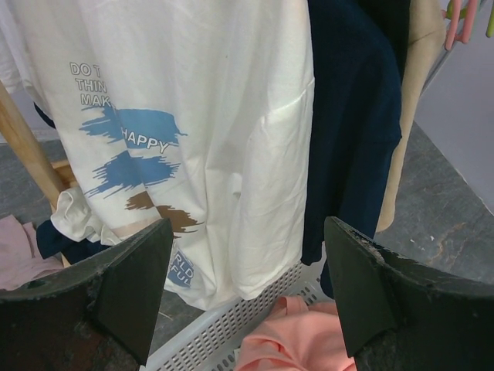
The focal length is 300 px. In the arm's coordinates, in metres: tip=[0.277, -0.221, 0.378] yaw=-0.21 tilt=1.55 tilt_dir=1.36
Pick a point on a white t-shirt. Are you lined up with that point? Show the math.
White t-shirt: at (177, 100)
Where the gripper would land if it went straight down: (212, 351)
Gap right in the picture ≈ -0.050 m
Gap up in the picture ≈ 0.109 m
Picture right, in the arm's axes = (cos(yaw), sin(yaw)) = (cos(-0.21), sin(-0.21)) = (0.978, -0.208)
Picture up, in the arm's axes = (-sin(yaw), cos(yaw)) = (0.208, 0.978)
Move = gap right × picture right + gap up × picture up = -0.050 × (0.978, -0.208) + 0.109 × (0.208, 0.978) = (-0.026, 0.117) m
Target = tip + move = (0.277, -0.221) + (-0.026, 0.117) = (0.251, -0.104) m
Length of the move = √((-0.026)² + 0.117²) = 0.120 m
Lined up (within 0.02 m)? 0.120 ≥ 0.02, so no
